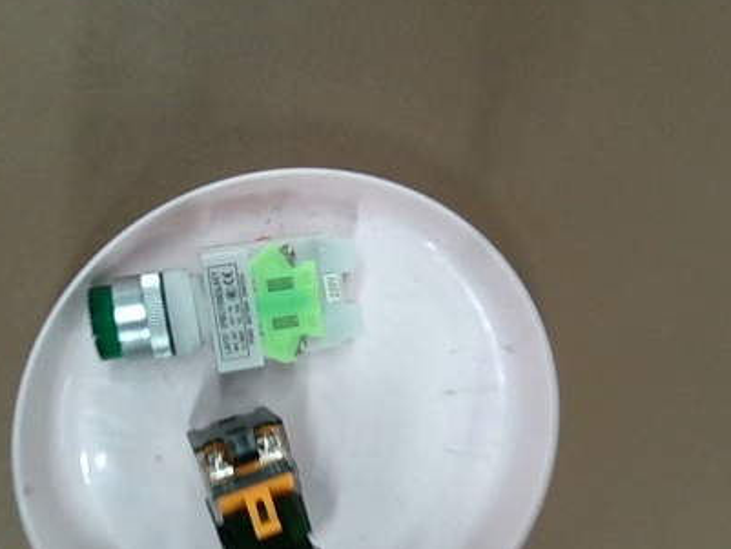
What's the depth to the orange switch at x=256, y=509, in centimeters? 21.6 cm
How long would a straight line from the orange switch at x=256, y=509 to the spot at pixel x=494, y=128 be, in centimeters? 15.5 cm
How far is the pale pink plate at x=447, y=400 from where the picture was taken, in centimeters? 26.3 cm
How far back from the lens is the spot at pixel x=115, y=416, in centimeters? 23.2 cm
